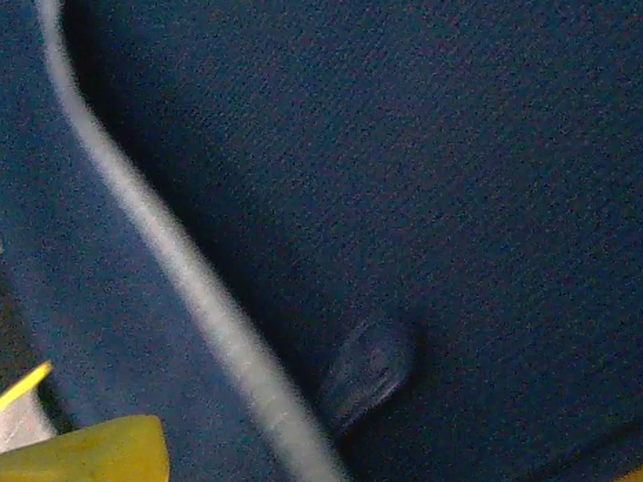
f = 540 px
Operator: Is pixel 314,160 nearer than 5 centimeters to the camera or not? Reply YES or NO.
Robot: NO
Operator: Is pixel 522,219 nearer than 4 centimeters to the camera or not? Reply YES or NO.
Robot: NO
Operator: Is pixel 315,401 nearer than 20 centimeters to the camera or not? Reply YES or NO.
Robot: YES
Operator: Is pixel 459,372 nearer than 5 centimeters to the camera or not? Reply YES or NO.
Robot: NO
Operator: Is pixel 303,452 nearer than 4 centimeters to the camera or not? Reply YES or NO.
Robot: NO
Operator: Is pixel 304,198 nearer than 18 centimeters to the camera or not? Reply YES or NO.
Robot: YES
